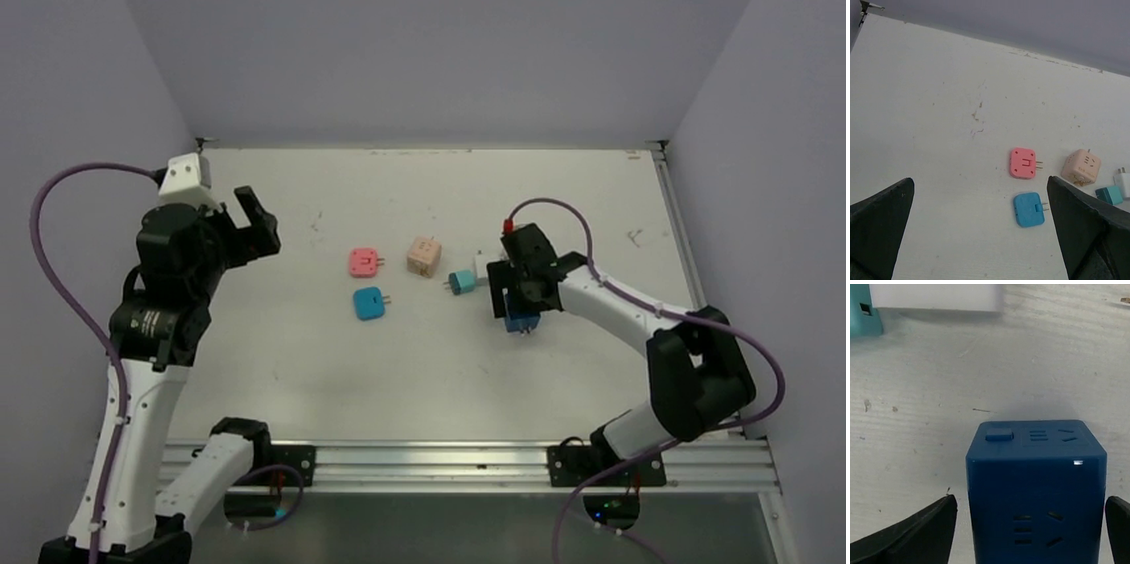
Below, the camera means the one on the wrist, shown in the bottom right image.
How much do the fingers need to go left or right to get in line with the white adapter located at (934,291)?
left: 39 mm

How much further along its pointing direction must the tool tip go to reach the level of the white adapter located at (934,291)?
around 51 mm

